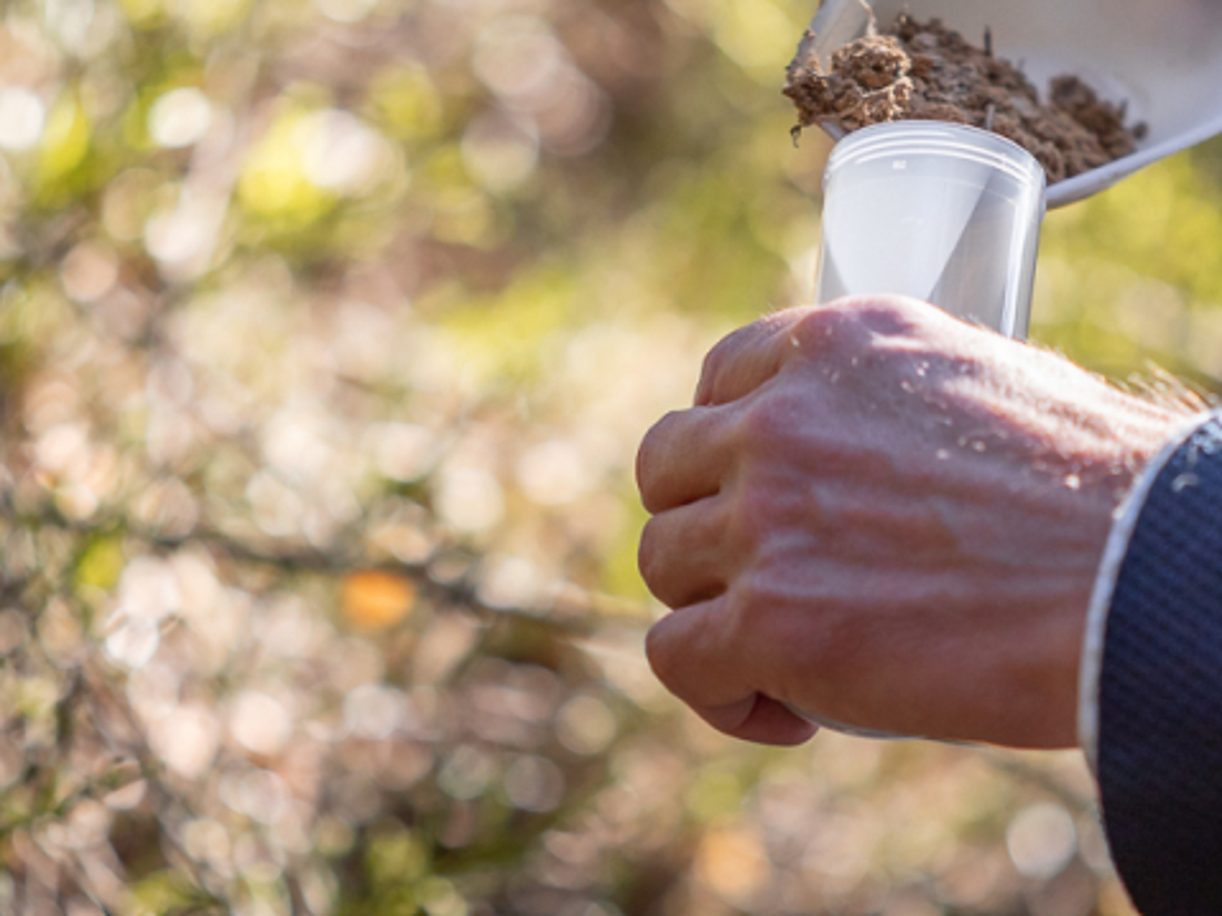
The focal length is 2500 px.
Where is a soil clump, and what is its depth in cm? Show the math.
Pixel: (957, 95)
Edges: (792, 62), (1144, 133)
Apparent size = √((1144 - 792)² + (133 - 62)²) = 359 px
True size ≈ 7.2 cm
Distance from the camera = focal length × true size / apparent size = 2500 × 7.2 / 359 = 50.1 cm
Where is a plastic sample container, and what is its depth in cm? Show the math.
Pixel: (932, 220)
Edges: (827, 184), (1037, 256)
Apparent size = √((1037 - 827)² + (256 - 184)²) = 222 px
True size ≈ 4.1 cm
Distance from the camera = focal length × true size / apparent size = 2500 × 4.1 / 222 = 46.2 cm
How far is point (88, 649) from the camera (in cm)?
62.4
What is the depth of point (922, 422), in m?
0.42
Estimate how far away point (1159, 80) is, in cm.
56.9
